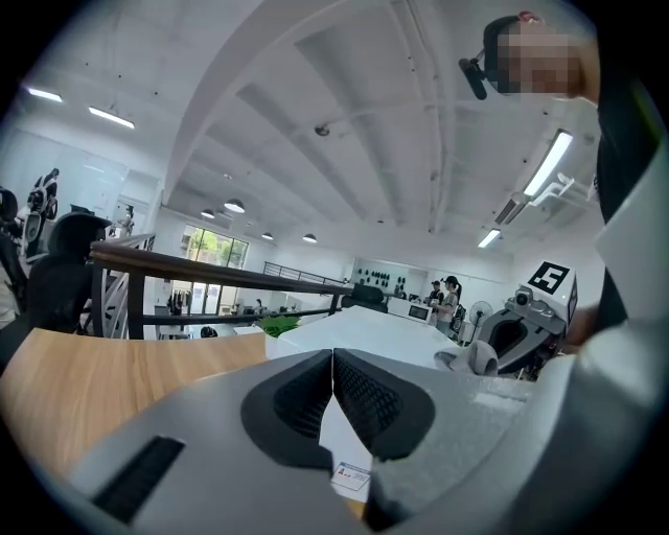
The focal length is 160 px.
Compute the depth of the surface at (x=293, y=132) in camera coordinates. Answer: That's 2.58 m.
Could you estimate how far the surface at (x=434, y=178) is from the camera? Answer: The camera is 2.60 m from the surface at (x=434, y=178).
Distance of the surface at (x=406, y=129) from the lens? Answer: I'd estimate 1.98 m.
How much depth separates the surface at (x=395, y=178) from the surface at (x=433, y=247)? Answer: The surface at (x=433, y=247) is 1.76 m farther back.
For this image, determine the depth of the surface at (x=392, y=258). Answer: Somewhere near 5.68 m.
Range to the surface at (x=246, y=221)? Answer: About 5.93 m.
